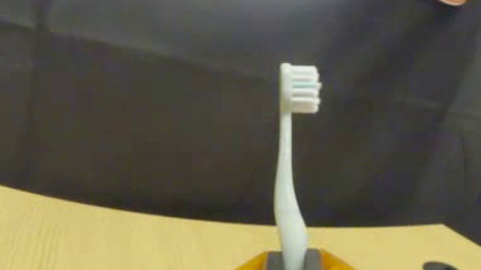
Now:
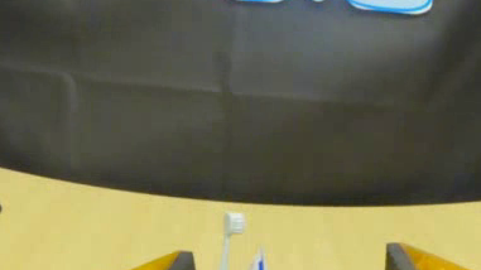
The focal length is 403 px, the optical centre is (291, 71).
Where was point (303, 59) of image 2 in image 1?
[153, 1]
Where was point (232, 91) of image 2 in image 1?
[50, 32]
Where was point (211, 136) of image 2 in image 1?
[12, 94]
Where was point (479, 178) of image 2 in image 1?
[369, 195]
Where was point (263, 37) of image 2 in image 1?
out of view
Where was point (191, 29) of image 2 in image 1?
out of view
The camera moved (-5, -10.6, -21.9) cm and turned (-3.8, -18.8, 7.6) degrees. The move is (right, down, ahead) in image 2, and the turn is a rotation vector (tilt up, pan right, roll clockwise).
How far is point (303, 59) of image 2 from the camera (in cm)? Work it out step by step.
Same point in image 1: (153, 1)
Lens distortion: too large to triangulate
Depth ≈ 77.1 cm
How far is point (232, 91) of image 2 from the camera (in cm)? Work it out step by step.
Same point in image 1: (50, 32)
Lens distortion: too large to triangulate
Depth ≈ 77.1 cm
